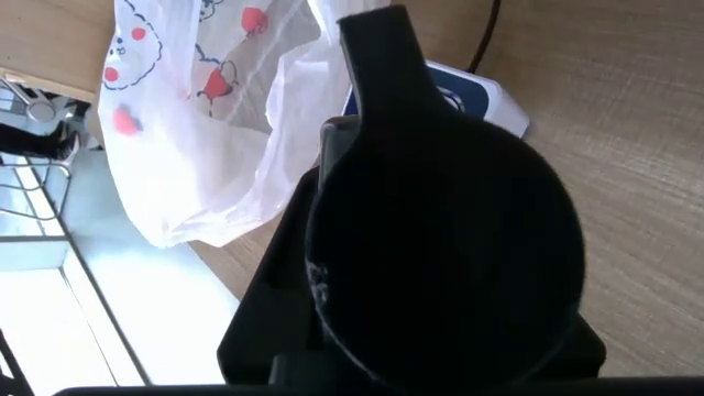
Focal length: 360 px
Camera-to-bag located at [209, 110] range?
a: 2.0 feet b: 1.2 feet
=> b
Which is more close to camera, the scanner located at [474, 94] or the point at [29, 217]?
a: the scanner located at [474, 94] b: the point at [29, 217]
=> a
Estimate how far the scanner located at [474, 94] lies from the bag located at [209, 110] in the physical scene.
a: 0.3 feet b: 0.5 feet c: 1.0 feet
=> c
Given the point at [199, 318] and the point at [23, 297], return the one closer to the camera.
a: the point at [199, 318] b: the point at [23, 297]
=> a
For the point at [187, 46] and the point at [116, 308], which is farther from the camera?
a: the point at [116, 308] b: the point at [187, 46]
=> a
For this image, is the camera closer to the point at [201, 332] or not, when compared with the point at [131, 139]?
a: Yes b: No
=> b
